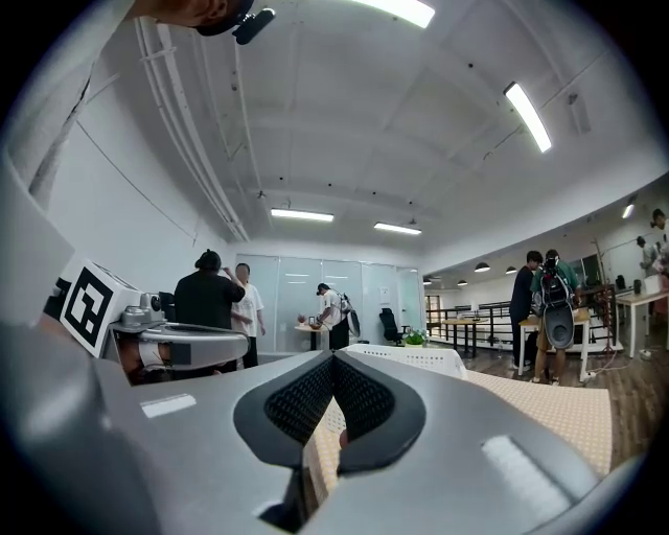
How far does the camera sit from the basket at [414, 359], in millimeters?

444

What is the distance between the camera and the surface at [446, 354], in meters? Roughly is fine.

0.38

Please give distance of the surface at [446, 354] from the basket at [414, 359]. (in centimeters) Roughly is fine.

11

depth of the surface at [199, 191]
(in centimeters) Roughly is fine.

203

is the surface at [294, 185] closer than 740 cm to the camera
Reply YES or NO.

YES

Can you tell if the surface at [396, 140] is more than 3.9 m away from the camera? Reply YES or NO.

NO

